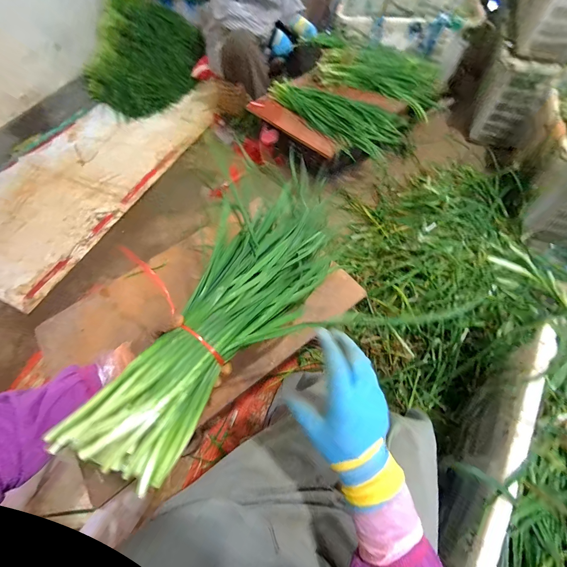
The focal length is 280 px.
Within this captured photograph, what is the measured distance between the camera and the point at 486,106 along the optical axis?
1.248 meters

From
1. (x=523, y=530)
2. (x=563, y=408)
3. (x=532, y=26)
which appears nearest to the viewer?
(x=523, y=530)

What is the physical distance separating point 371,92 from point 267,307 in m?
1.176

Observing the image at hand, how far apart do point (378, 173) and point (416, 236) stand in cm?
49.5

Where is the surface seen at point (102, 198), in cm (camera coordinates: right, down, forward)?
(-89.5, -41.8, 136.6)

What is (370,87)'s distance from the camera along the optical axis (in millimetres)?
1139

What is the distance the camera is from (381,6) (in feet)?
5.264

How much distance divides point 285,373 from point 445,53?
1675mm

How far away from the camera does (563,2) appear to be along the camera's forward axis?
0.928 m

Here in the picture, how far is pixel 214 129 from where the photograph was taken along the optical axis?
1.481 m

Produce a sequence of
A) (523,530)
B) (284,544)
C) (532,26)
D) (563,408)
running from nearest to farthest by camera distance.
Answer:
1. (284,544)
2. (523,530)
3. (563,408)
4. (532,26)

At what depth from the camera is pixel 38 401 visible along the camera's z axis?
0.983 feet

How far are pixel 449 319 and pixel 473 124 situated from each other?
3.693 feet

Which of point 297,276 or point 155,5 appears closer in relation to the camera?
point 297,276

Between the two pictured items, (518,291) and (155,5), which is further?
(155,5)

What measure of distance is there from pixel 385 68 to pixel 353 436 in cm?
140.9

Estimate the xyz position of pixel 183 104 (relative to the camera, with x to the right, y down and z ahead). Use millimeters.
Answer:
(-640, -1145, 1775)

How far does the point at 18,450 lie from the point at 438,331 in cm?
85.2

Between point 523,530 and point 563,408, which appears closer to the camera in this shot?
point 523,530

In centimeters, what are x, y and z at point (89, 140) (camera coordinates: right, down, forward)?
(-110.4, -81.1, 157.4)

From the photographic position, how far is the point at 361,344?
864 mm

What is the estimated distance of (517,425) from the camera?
1.502ft

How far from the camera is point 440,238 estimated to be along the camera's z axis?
965 mm
